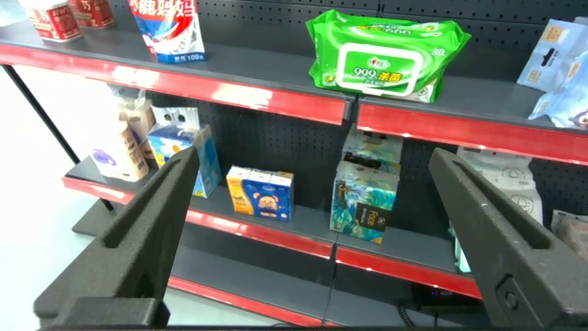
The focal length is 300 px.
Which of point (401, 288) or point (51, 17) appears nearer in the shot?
point (51, 17)

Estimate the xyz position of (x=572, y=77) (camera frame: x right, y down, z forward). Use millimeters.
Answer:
(369, -124, 402)

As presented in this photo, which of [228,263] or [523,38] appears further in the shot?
[228,263]

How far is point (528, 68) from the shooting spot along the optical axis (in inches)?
19.58

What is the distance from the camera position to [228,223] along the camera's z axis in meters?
0.772

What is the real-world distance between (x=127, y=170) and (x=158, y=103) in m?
0.218

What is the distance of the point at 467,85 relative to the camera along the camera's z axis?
512 millimetres

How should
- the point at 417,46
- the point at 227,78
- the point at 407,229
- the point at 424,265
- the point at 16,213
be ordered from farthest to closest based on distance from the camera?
1. the point at 16,213
2. the point at 407,229
3. the point at 424,265
4. the point at 227,78
5. the point at 417,46

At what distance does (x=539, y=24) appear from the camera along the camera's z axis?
57.0 centimetres

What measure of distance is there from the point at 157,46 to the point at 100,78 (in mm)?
143

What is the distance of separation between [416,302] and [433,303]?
0.159ft

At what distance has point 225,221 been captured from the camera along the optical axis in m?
0.772

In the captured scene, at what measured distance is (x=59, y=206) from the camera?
4.474ft

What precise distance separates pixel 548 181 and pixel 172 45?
0.936m

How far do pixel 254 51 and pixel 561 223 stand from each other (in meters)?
0.837

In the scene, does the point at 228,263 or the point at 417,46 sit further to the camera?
the point at 228,263

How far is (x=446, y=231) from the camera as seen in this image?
0.763 meters

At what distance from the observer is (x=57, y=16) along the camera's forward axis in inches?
24.09

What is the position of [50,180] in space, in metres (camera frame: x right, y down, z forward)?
(-1.202, 0.049, 1.464)

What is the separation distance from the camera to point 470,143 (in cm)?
44.8

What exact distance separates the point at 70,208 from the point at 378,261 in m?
1.379

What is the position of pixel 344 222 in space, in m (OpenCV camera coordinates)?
(0.117, 0.125, 0.723)

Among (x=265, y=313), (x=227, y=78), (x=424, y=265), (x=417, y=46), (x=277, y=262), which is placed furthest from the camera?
(x=277, y=262)
